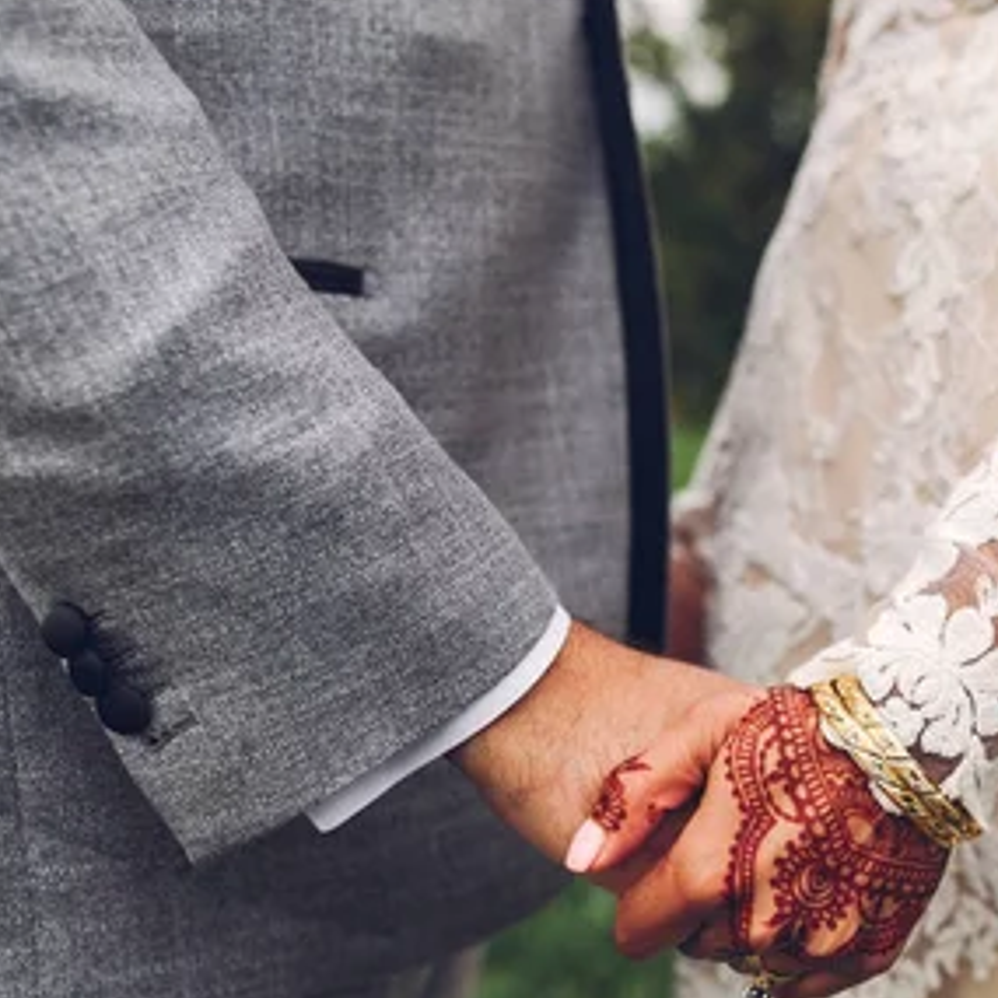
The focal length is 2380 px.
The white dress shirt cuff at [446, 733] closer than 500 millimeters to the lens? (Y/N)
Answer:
N
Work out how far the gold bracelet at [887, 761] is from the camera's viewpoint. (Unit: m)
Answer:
Estimated at 0.706 meters.
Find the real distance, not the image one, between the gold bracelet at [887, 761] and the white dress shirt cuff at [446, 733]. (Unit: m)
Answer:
roughly 0.136 meters
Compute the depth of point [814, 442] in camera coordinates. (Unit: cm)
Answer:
Around 93.6 centimeters.
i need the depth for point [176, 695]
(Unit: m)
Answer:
Maybe 0.702 meters.
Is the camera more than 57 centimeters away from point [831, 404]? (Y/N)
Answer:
Y
